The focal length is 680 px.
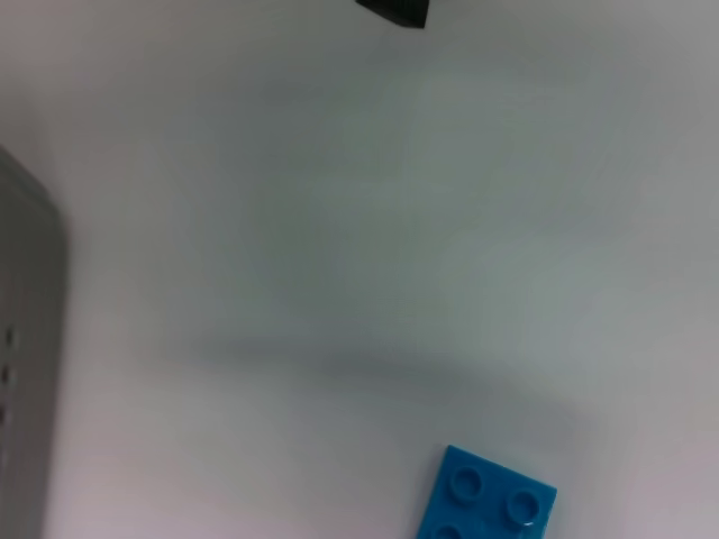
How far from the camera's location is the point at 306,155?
23.0 cm

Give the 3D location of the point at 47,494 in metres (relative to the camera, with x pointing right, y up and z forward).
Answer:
(-0.088, -0.064, 0.199)

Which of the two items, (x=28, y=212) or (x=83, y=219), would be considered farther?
(x=83, y=219)

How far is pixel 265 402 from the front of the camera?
20.7cm

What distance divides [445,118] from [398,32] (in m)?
0.04

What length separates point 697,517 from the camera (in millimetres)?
190

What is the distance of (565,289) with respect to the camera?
0.21 meters

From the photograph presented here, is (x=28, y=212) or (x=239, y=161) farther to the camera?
(x=239, y=161)

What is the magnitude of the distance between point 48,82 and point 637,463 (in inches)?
9.06

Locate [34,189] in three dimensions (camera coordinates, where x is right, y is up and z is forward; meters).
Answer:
(-0.098, 0.026, 0.214)

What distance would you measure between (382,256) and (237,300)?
0.158 feet

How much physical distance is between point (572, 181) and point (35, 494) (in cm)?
18.5

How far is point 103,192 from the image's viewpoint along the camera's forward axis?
0.760 feet

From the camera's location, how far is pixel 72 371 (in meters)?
0.21

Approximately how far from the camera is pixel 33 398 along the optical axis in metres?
0.19

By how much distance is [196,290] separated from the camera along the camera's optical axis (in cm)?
21.9

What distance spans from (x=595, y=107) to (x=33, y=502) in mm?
208

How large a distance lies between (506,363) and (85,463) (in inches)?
5.06

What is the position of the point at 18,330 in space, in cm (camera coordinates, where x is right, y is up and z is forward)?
(-9.0, -1.5, 18.6)

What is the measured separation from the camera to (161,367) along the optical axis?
212mm
